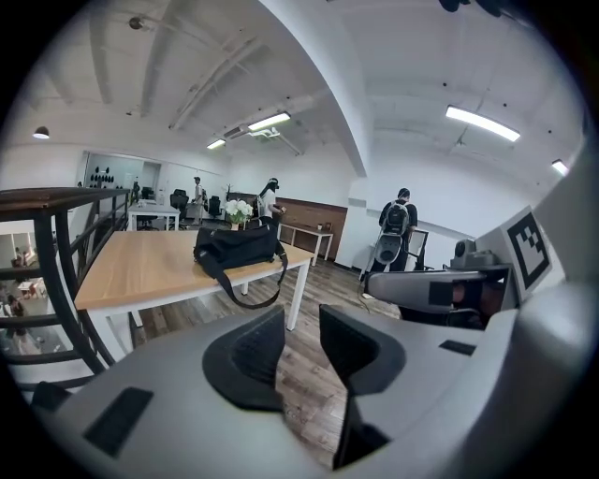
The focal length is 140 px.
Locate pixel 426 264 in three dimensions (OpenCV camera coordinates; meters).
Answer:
(2.566, 0.545, 2.285)

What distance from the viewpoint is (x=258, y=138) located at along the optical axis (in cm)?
340.8

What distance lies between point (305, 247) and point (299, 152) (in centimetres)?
268.7

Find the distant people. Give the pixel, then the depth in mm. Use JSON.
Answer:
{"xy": [271, 195], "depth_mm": 2594}

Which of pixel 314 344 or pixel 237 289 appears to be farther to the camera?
pixel 237 289

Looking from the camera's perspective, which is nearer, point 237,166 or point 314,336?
point 314,336

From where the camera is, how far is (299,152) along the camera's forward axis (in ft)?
11.961

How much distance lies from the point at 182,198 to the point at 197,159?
8.420 feet

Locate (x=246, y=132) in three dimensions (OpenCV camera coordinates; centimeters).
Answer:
(-131.6, -260.7, 290.3)

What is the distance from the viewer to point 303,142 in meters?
3.583

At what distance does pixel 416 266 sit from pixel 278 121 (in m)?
3.805

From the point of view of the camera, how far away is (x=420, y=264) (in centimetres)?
193.1

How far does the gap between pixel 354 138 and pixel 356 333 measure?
6.842ft

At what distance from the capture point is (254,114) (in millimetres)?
2878

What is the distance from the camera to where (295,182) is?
3.866 meters

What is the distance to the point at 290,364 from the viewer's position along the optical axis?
0.817 meters

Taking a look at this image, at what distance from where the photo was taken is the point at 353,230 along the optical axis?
3072 millimetres

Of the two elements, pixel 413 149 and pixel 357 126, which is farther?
pixel 413 149
